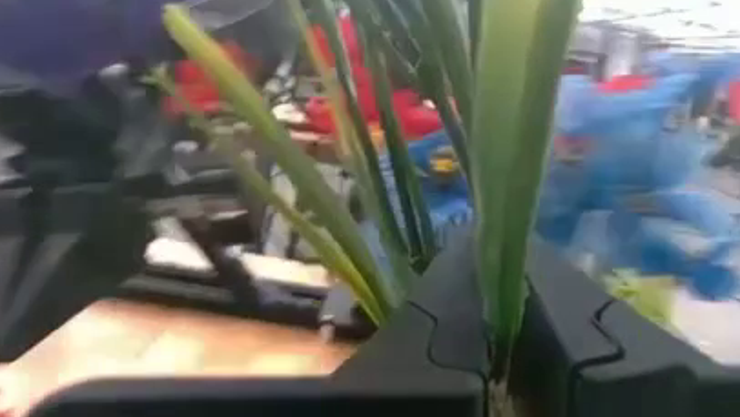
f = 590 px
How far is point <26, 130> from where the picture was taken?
29.8 cm
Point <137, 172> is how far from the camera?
30.4 cm
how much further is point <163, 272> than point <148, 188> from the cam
39.7 cm
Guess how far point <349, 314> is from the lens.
65.7 cm
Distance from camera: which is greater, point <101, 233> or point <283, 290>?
point <283, 290>
